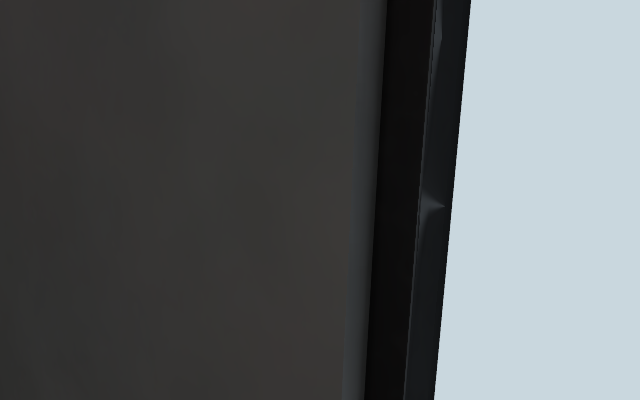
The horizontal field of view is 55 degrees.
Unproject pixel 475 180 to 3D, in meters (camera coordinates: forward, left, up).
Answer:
(0.403, -0.102, 0.013)

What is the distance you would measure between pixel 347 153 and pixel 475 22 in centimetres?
11.5

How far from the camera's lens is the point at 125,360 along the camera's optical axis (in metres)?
0.63

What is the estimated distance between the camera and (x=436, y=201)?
399 mm

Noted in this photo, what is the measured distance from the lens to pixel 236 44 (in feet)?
1.42

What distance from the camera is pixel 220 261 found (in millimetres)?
491

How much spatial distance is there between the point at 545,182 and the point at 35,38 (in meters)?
0.53

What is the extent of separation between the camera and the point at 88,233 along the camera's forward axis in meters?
0.64

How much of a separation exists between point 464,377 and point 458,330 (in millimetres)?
35

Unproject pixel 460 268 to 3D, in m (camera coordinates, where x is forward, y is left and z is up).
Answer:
(0.423, -0.097, -0.047)

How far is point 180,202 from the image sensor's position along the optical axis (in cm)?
51.4

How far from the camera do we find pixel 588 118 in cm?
34.9

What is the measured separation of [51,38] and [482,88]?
44.6 centimetres

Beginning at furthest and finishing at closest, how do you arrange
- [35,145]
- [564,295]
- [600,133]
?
[35,145] → [564,295] → [600,133]

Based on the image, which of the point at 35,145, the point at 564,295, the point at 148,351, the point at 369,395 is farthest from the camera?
the point at 35,145

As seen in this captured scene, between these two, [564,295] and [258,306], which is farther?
[258,306]

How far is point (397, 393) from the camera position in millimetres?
423

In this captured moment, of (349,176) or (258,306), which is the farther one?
(258,306)

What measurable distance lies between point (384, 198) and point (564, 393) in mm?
168

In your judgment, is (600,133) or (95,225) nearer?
(600,133)

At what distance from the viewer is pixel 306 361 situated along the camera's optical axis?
1.454 feet

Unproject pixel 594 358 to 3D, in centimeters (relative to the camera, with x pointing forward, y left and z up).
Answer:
(37.1, -16.6, -9.6)

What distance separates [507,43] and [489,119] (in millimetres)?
48
